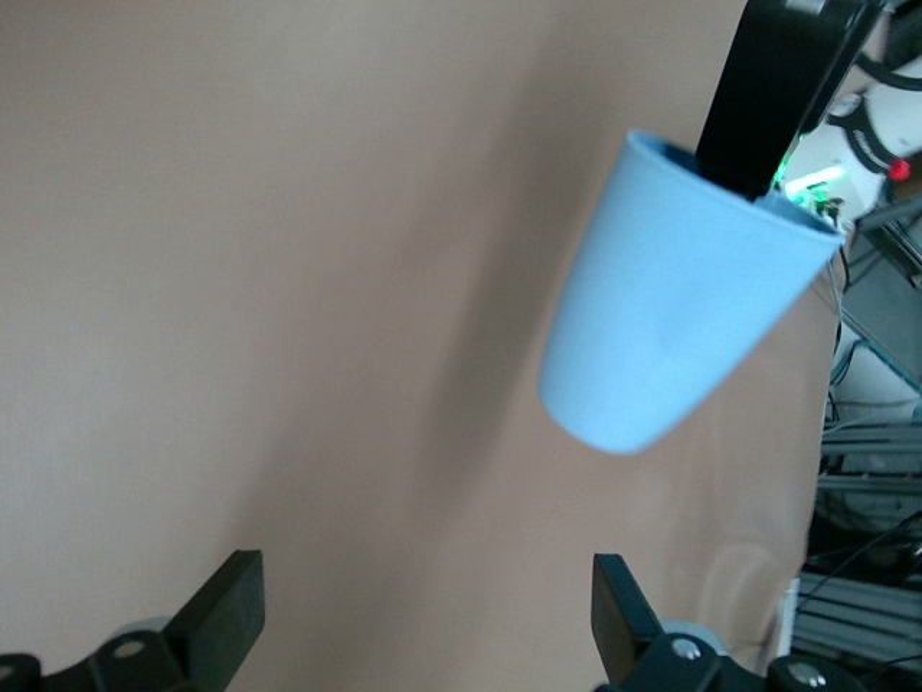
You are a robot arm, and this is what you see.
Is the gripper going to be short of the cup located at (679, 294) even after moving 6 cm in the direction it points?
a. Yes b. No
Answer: a
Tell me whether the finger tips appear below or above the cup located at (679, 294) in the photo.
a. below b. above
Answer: a
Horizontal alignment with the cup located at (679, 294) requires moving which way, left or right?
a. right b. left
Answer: a
